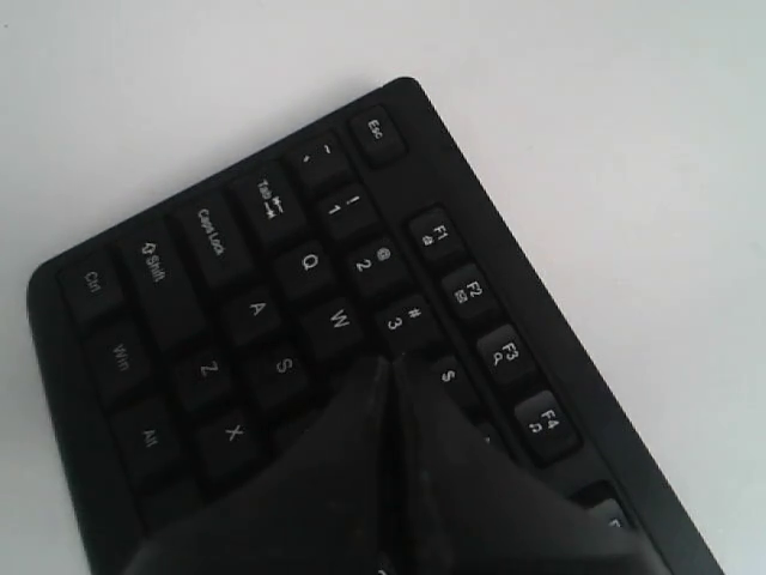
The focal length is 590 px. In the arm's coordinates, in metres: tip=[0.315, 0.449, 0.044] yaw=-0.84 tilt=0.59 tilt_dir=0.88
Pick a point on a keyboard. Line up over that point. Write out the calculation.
Keyboard: pixel (198, 332)
Going straight down, the gripper lands at: (401, 422)
Gap right in the image ≈ -0.057 m
Gap up in the image ≈ 0.024 m
Image right, in the arm's axes = (cos(yaw), sin(yaw)) = (cos(-0.84), sin(-0.84)) = (0.667, -0.745)
Image up, in the arm's axes = (-sin(yaw), cos(yaw)) = (0.745, 0.667)
Move = gap right * image right + gap up * image up = -0.057 * (0.667, -0.745) + 0.024 * (0.745, 0.667) = (-0.020, 0.058) m
Goal = tip + move = (0.315, 0.449) + (-0.020, 0.058) = (0.295, 0.507) m
Distance to move = sqrt((-0.020)^2 + 0.058^2) = 0.061 m
Lined up before moving (within 0.02 m)? 0.061 >= 0.02, so no
